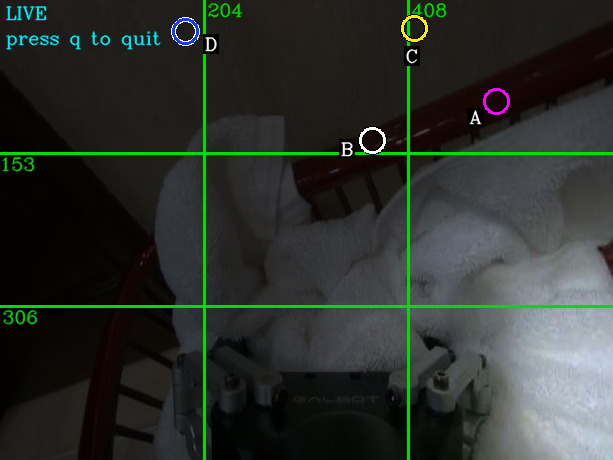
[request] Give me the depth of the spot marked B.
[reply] 18.5 centimeters
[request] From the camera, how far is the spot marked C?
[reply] 28.6 centimeters
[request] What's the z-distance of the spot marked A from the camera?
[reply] 15.5 centimeters
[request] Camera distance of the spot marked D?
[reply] 27.4 centimeters
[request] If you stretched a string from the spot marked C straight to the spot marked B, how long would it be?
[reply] 15.5 centimeters
